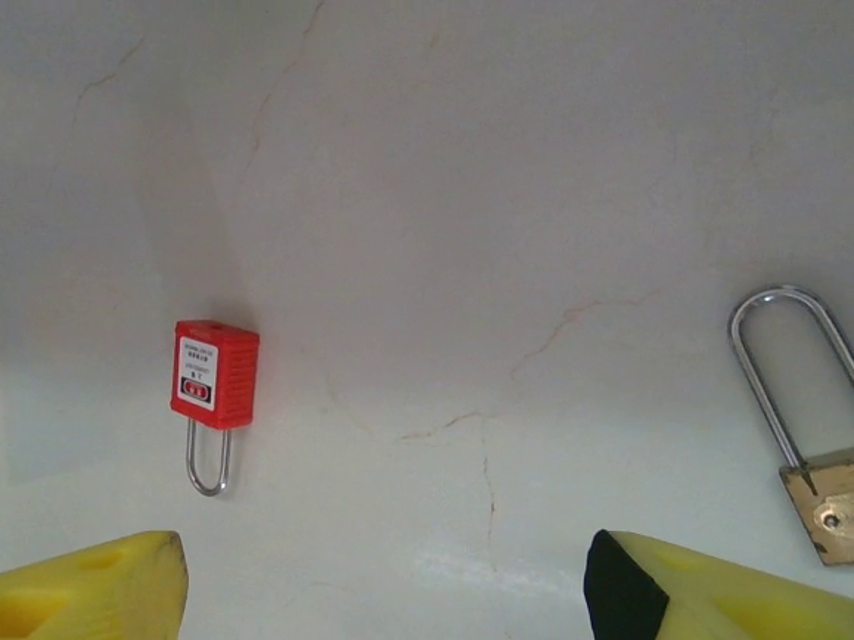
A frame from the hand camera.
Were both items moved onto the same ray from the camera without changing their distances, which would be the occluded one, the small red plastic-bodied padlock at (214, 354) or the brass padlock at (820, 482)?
the small red plastic-bodied padlock
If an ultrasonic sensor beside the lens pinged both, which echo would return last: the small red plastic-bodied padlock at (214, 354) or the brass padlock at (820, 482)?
the small red plastic-bodied padlock
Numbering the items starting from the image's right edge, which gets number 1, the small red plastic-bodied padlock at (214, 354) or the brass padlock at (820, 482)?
the brass padlock
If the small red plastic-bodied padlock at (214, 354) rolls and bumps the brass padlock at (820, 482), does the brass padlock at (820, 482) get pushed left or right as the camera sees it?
right
